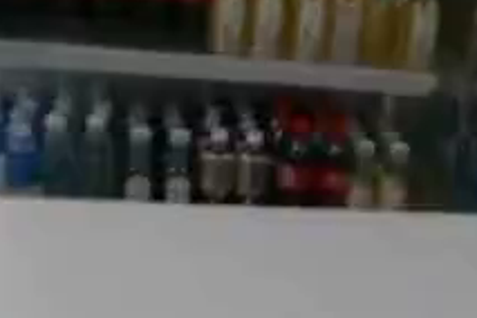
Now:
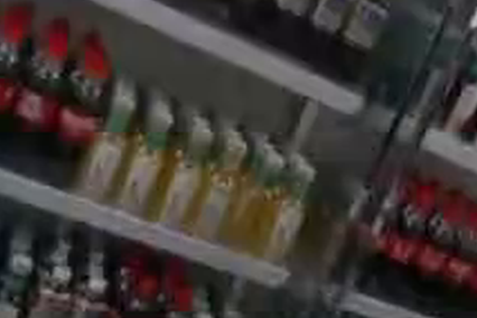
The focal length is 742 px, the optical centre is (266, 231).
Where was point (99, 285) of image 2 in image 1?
[256, 138]
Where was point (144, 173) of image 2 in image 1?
[270, 16]
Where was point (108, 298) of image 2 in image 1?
[268, 149]
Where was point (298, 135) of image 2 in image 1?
out of view
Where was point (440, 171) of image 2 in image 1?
out of view
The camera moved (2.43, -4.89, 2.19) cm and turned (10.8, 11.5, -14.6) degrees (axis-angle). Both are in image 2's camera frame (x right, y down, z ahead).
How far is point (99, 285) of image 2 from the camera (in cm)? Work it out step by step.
In image 1: (256, 138)
Lens distortion: small
With the camera's turn undone = (256, 138) rotated by (-10.8, -11.5, 14.6) degrees = (113, 258)
Disparity in y = 258 - 285 = -27 px
Pixels from centre = 258 - 231 = 27 px
Depth = (focal length * move down - pixels from centre * move ahead) / disparity = (742 * (-4.89) - 27 * 2.19) / (-27) = (-3628.38 - 59.13) / (-27) = -3687.51 / (-27) = 136.6 cm
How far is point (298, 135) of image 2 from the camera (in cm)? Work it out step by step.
In image 1: out of view, so can't triangulate
Estimated depth: about 171.2 cm
